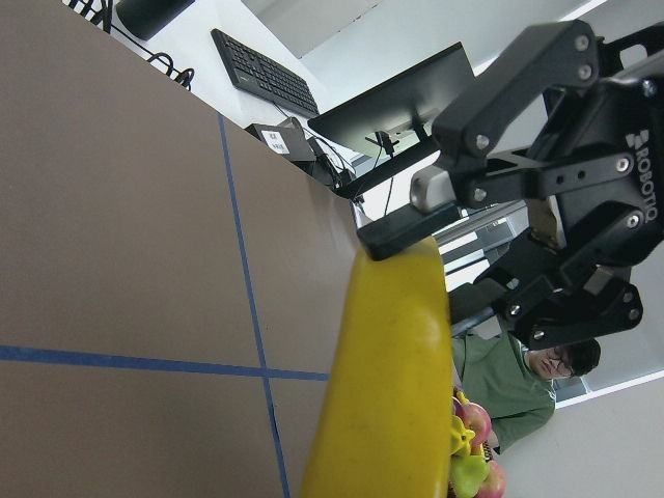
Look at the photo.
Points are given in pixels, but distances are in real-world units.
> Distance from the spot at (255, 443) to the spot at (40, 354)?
around 23.4 cm
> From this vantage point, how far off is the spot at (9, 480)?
around 29.5 cm
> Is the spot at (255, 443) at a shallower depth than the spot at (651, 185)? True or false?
false
